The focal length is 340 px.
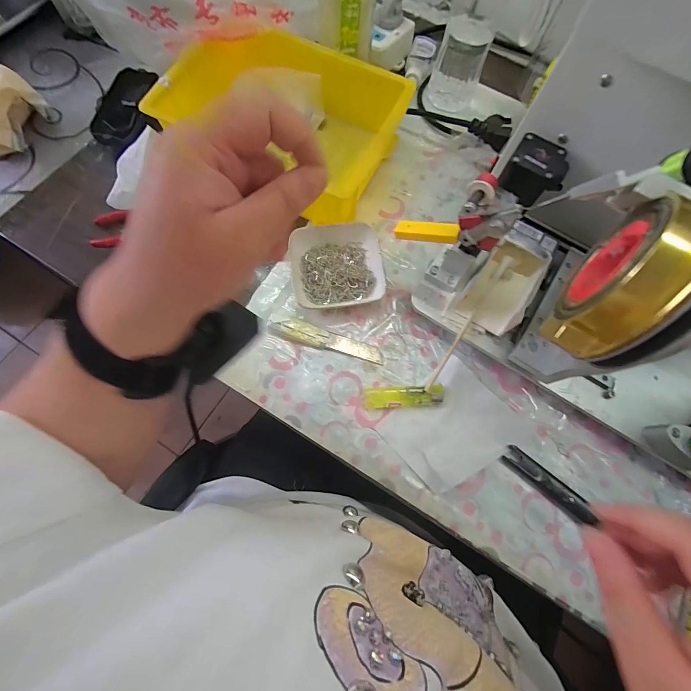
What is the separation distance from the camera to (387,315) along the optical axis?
1.200 ft

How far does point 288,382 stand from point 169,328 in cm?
17.4

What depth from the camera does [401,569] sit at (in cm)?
22.4

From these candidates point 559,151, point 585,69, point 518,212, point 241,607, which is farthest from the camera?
point 559,151

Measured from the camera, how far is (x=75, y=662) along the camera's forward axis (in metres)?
0.10

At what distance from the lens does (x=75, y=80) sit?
1.472 feet

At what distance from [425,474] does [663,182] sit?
0.27m

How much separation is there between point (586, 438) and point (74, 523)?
1.337ft

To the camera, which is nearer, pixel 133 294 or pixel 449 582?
pixel 133 294

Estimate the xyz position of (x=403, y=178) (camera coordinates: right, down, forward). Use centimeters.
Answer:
(7.3, -21.0, 42.2)

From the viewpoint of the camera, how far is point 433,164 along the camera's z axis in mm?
428

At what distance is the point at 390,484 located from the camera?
0.32 meters

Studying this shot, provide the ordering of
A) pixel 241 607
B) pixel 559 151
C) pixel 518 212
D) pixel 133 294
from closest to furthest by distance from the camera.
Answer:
pixel 241 607 → pixel 133 294 → pixel 518 212 → pixel 559 151

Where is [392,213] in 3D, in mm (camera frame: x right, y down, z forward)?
(57, -160, 407)

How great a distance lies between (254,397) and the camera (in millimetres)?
334

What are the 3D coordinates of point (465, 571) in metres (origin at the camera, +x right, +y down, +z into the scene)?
(0.090, 0.169, 0.251)

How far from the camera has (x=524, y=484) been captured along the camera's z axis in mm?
316

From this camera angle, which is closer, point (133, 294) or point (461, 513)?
point (133, 294)

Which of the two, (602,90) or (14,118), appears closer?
(602,90)

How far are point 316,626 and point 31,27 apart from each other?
0.77 meters

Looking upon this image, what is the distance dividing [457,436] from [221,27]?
500 millimetres

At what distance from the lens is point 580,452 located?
12.88 inches

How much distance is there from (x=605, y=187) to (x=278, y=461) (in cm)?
40.9
